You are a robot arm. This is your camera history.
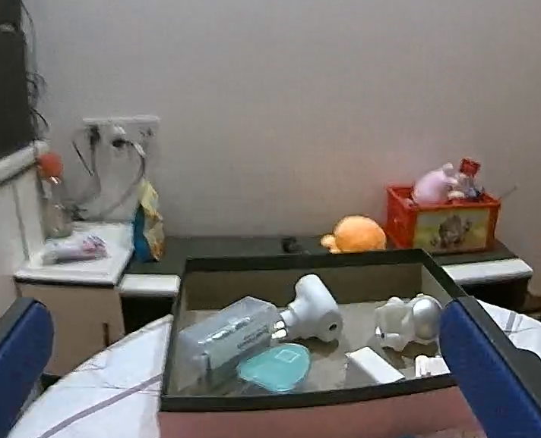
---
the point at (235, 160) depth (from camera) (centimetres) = 145.9
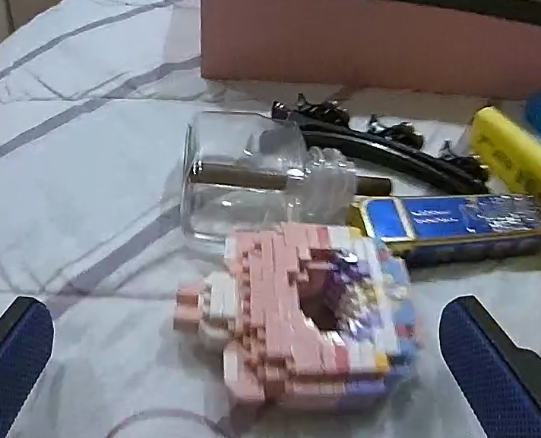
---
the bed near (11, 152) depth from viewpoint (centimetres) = 16.2
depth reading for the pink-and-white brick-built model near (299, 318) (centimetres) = 11.1
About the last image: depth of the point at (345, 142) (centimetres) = 17.6
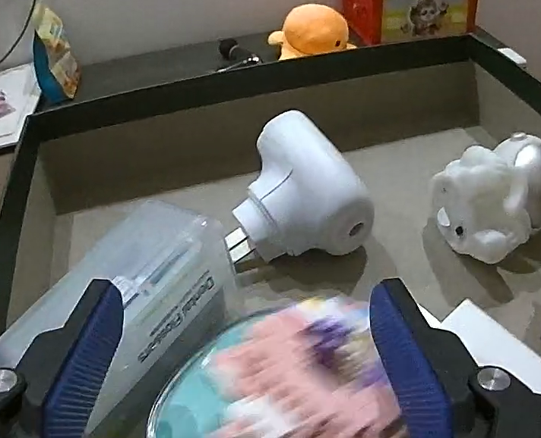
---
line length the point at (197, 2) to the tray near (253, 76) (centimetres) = 99.4
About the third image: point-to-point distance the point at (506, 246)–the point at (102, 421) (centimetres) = 17.1
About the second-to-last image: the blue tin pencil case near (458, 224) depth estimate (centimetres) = 14.8
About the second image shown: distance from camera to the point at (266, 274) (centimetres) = 11.6
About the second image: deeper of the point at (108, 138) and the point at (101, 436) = point at (108, 138)
